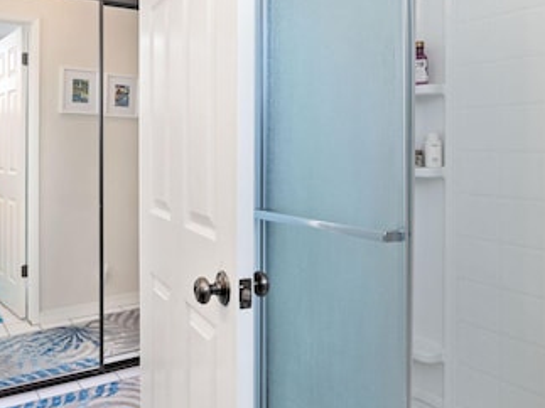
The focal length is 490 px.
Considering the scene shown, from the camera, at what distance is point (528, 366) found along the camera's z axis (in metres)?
2.08

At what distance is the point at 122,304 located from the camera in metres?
2.91

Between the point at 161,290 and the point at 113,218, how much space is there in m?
1.54

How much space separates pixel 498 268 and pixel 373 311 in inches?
34.6

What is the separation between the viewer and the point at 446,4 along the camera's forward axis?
7.13 ft

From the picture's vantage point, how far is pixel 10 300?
308 centimetres

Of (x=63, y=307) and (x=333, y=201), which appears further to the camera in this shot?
(x=63, y=307)

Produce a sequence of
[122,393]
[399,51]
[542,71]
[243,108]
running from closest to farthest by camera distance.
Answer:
1. [243,108]
2. [399,51]
3. [542,71]
4. [122,393]

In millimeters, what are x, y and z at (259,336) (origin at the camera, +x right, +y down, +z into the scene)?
(-64, 488, 1902)

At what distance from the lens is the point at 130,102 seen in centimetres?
281

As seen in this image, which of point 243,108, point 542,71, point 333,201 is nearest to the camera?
point 243,108

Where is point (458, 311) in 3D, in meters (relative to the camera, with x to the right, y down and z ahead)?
(0.76, 0.44, 2.27)

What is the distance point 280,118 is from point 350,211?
0.44m

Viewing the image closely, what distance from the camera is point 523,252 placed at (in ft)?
6.77

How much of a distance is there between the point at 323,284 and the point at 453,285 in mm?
844

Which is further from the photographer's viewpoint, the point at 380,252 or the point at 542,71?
the point at 542,71

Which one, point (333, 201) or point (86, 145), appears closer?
point (333, 201)

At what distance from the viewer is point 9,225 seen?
3.07 metres

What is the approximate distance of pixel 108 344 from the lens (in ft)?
9.19

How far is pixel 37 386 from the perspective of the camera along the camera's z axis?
7.83 feet

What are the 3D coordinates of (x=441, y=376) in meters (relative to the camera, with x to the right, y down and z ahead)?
(0.70, 0.73, 2.34)

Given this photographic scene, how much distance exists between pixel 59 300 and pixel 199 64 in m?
2.39

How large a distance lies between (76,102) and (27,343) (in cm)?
146
